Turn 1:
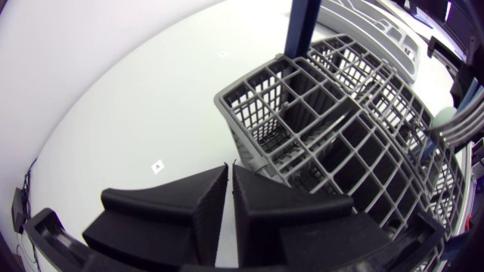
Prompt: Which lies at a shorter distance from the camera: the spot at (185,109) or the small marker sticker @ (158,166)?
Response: the small marker sticker @ (158,166)

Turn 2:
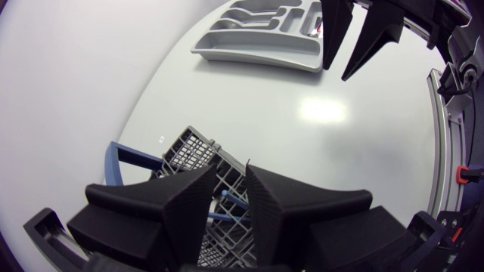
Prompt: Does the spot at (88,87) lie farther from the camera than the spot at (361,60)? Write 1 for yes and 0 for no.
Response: 1

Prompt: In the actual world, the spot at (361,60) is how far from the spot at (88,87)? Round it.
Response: 70 centimeters

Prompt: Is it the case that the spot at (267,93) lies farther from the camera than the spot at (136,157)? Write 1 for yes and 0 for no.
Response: 1

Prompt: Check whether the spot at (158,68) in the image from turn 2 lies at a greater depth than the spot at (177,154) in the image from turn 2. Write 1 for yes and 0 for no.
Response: 1

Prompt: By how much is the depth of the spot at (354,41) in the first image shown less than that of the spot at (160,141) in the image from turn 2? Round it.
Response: 31 centimeters

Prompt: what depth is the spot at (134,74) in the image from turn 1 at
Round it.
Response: 34 centimeters

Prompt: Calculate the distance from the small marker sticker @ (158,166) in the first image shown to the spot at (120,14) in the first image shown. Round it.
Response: 42 centimeters

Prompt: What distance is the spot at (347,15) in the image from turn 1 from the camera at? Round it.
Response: 31 centimeters

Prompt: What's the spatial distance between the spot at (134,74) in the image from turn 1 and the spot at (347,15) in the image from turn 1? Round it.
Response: 55 centimeters

